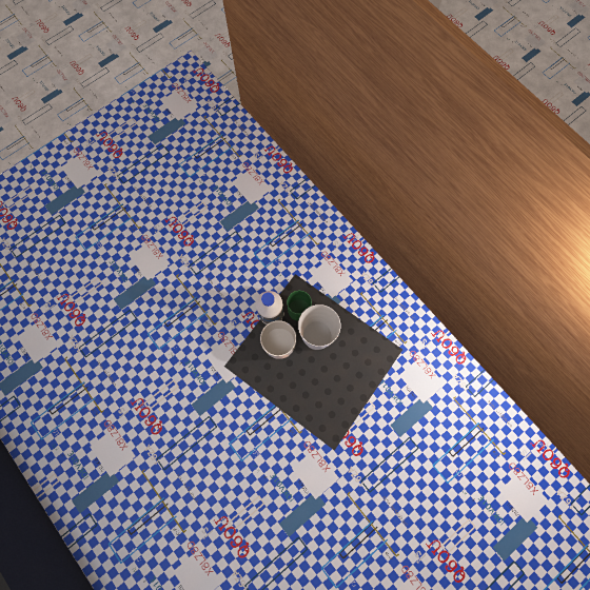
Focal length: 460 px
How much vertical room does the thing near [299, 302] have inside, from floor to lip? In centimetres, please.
8.1 centimeters

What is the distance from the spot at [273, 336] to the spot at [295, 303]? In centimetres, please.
10.4 centimeters

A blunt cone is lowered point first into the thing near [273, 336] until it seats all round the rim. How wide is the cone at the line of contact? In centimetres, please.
8.3 centimeters

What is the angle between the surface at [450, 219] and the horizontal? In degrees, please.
90 deg

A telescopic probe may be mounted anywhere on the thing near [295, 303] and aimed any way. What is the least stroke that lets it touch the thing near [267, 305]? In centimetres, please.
1.1 centimeters

